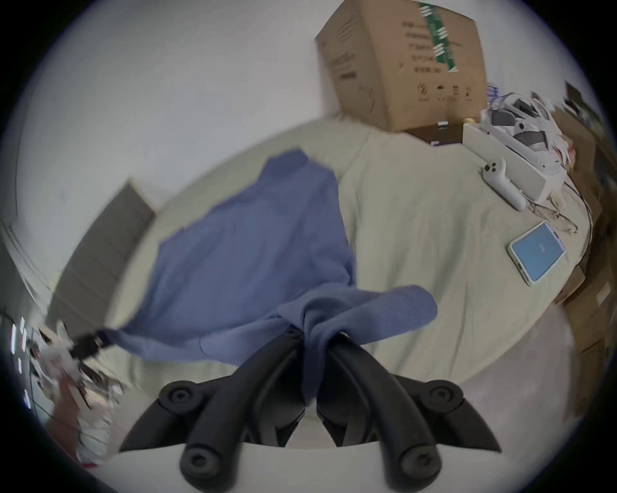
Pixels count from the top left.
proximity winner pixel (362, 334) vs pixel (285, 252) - Pixel (362, 334).
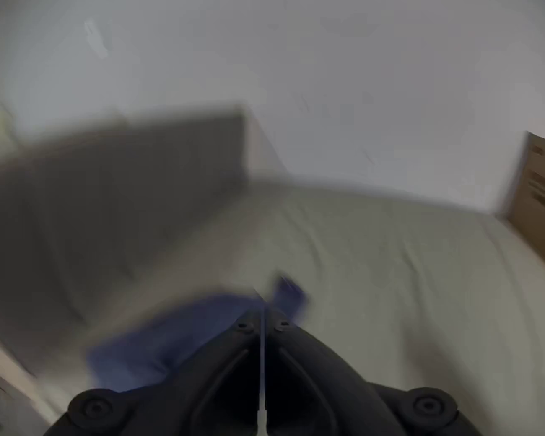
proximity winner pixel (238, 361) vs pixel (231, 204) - Pixel (238, 361).
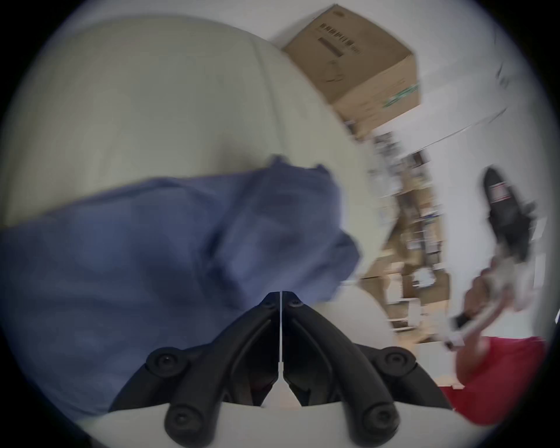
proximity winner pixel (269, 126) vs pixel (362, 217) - Pixel (269, 126).
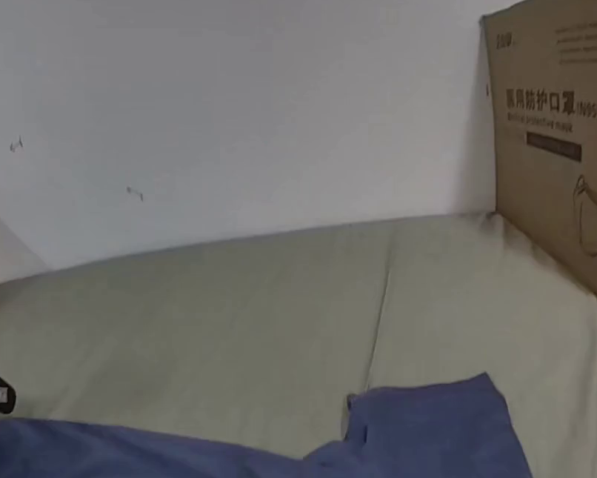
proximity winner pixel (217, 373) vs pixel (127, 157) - Pixel (217, 373).
